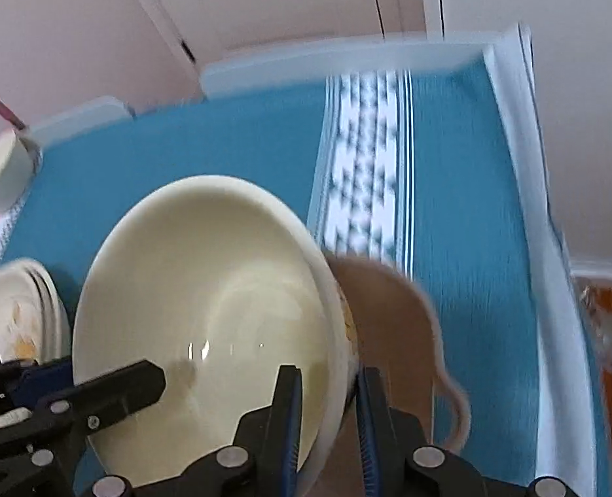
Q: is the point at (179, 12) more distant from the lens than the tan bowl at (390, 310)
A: Yes.
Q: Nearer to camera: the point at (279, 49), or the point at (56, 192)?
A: The point at (56, 192).
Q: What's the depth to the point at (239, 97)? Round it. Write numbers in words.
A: Thirty-five centimetres.
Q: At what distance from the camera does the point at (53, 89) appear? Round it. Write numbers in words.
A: Ninety-nine centimetres.
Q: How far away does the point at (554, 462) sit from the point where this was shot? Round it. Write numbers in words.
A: Fifteen centimetres.
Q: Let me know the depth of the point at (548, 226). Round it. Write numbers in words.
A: Eighteen centimetres.
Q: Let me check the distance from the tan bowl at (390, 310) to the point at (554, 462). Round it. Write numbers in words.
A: Twelve centimetres.
